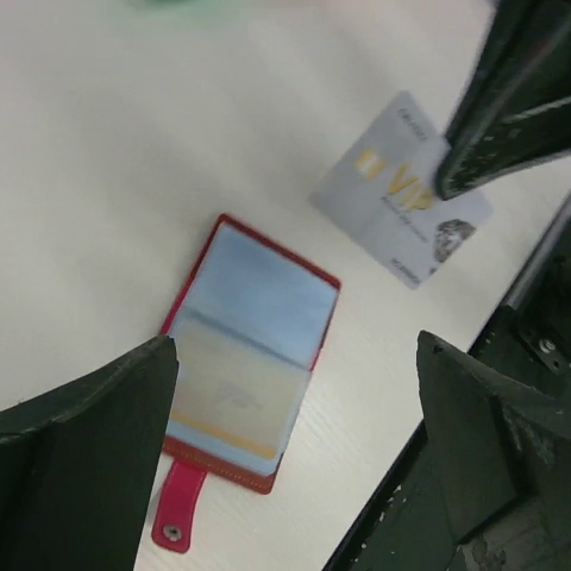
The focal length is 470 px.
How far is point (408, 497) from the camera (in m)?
0.326
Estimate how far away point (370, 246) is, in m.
0.204
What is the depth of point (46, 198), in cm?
27.8
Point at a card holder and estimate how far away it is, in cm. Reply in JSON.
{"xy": [246, 321], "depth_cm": 30.2}
